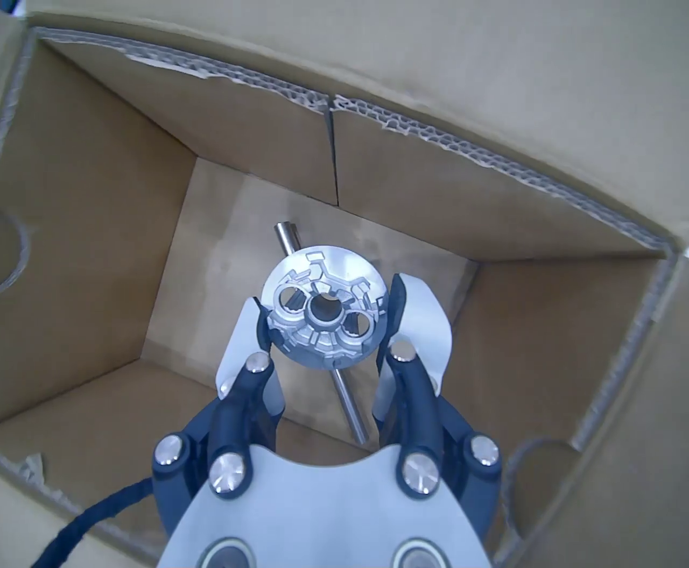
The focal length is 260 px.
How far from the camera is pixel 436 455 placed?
61 mm

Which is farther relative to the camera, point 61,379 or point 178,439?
point 61,379

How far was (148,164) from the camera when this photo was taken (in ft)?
0.656

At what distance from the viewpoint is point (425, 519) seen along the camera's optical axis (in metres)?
0.053

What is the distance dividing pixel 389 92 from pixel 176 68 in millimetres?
87

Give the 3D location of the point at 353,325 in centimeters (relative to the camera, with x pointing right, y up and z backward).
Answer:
(0.8, -1.6, -11.7)

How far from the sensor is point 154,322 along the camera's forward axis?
10.76 inches

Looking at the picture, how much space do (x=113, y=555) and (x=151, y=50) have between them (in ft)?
0.792

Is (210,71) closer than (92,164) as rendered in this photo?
Yes

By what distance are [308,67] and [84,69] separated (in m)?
0.145

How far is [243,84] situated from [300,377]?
0.245 m

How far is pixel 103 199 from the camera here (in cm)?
17.6

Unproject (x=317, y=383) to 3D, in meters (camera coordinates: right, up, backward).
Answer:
(-0.020, -0.097, -0.271)

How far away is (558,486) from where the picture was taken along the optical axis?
111 mm

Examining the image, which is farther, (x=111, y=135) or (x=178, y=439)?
(x=111, y=135)

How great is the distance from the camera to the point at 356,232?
251 millimetres

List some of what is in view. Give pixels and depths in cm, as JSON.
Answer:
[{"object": "disc", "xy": [323, 314], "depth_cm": 11.5}, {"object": "rod", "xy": [349, 400], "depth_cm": 25.6}, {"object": "box", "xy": [161, 161], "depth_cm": 21.0}]

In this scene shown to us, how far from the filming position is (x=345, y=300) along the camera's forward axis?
110 millimetres
